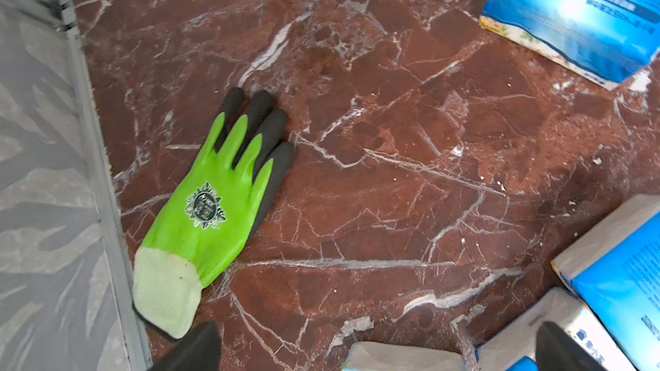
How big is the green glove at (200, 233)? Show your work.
True size ≈ 22.9 cm
Opposite edges: (149, 321), (271, 112)
Apparent size = sqrt((271 - 149)^2 + (321 - 112)^2) = 242 px
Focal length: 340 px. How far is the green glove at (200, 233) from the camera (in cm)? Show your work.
Depth = focal length * true size / apparent size = 340 * 22.9 / 242 = 32.2 cm
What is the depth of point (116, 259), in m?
0.419
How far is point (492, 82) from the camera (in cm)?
32.7
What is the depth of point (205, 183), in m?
0.344
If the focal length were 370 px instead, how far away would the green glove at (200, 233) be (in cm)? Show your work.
Depth = focal length * true size / apparent size = 370 * 22.9 / 242 = 35.0 cm
